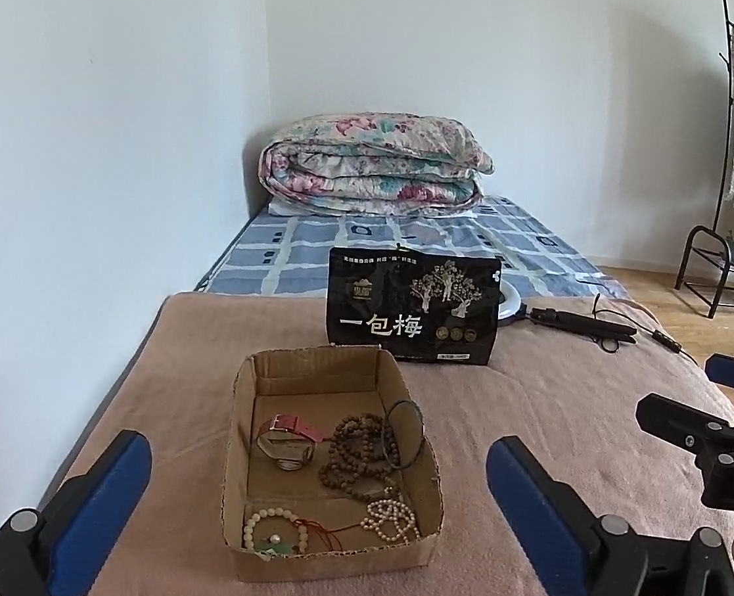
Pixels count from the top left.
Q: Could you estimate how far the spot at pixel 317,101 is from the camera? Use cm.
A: 154.9 centimeters.
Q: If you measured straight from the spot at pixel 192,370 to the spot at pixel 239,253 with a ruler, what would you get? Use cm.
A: 51.1 centimeters.
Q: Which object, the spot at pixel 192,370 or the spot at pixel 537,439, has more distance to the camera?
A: The spot at pixel 192,370.
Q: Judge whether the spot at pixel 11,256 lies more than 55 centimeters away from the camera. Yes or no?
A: No.
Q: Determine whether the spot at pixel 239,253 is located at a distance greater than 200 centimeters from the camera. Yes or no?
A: No.
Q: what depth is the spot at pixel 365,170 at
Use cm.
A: 123.3 centimeters.
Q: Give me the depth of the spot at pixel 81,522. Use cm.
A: 5.9 centimeters.
